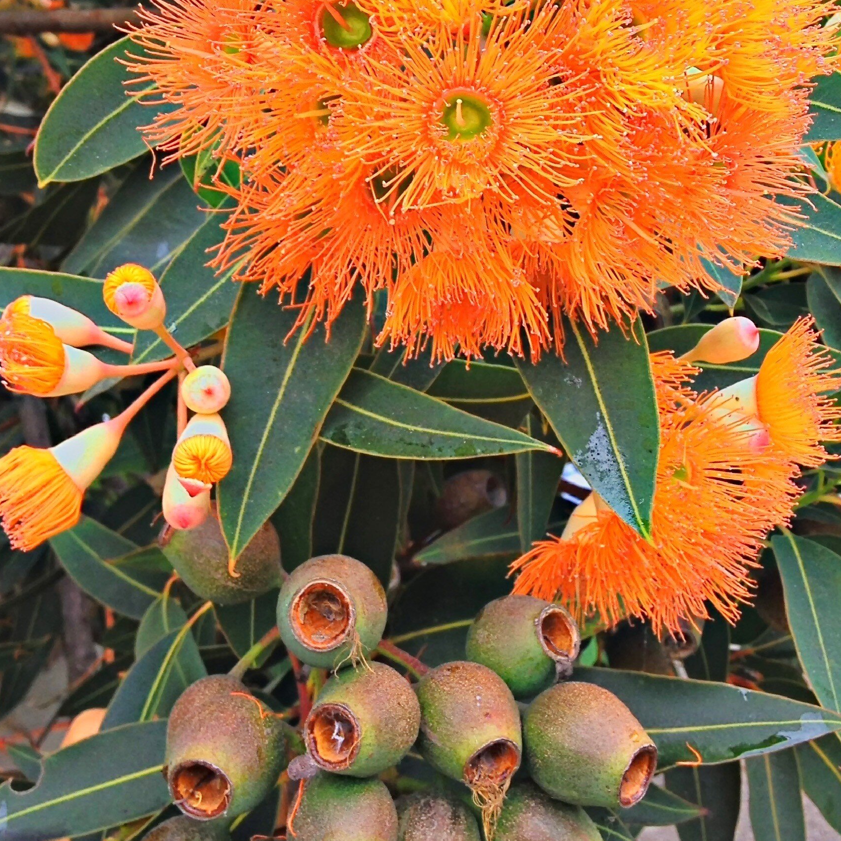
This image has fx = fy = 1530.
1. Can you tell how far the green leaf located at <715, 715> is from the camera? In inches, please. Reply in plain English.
It's roughly 13.4 inches from the lens.
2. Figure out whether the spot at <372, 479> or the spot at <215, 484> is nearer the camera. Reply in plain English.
The nearer one is the spot at <215, 484>.
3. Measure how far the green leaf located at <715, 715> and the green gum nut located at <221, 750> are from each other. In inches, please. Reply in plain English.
I get 4.4 inches.
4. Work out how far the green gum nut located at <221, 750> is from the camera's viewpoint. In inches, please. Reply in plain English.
The camera is 11.7 inches from the green gum nut located at <221, 750>.
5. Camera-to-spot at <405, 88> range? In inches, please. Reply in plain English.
That's 10.7 inches.
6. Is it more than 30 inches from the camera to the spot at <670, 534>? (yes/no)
no
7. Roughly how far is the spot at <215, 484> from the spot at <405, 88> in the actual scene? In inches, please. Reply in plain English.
I get 3.6 inches.
